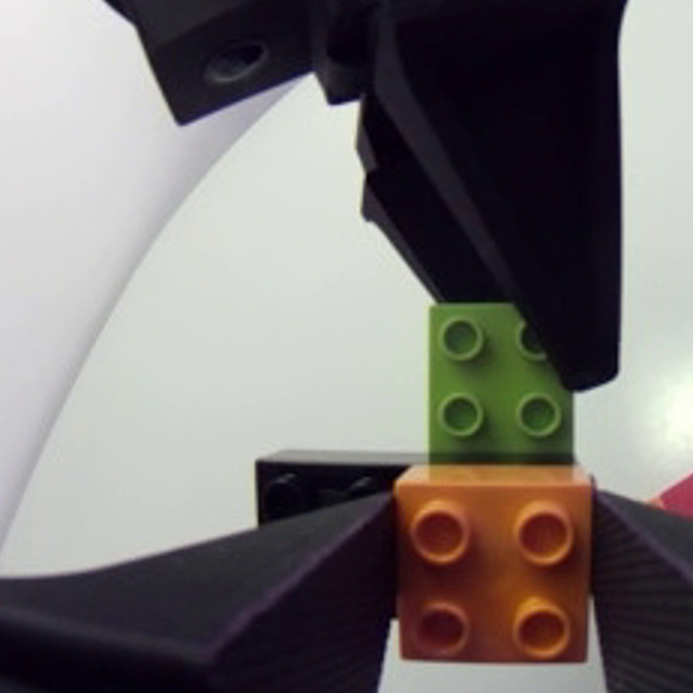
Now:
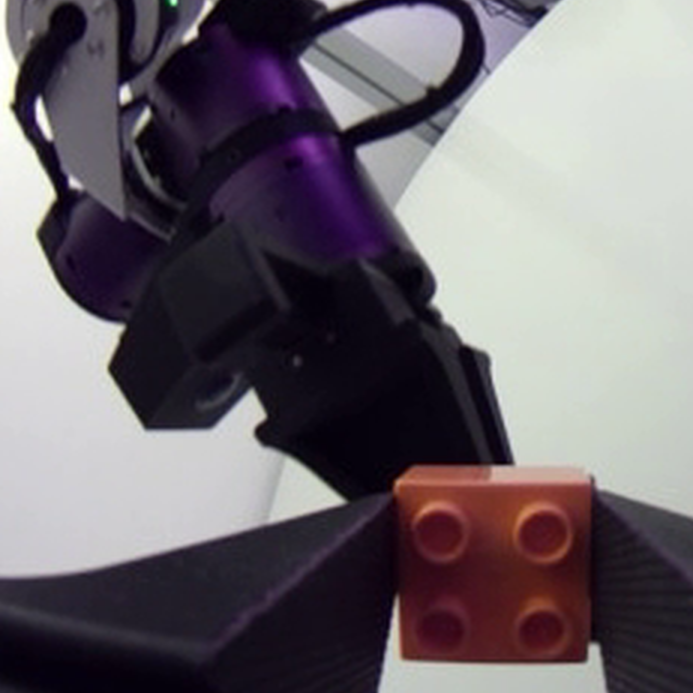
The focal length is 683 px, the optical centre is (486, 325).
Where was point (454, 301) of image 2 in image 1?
[332, 196]
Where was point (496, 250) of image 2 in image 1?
hidden
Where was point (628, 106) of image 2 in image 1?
hidden
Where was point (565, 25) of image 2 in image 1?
out of view
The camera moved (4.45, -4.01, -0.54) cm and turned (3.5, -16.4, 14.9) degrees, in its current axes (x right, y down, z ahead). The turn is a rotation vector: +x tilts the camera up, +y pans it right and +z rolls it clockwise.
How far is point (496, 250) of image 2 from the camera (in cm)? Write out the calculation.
Same point in image 1: hidden, so can't triangulate
Depth by eye ~ 61.7 cm
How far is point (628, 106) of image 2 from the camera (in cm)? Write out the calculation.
Same point in image 1: hidden, so can't triangulate
Depth by eye ~ 54.8 cm
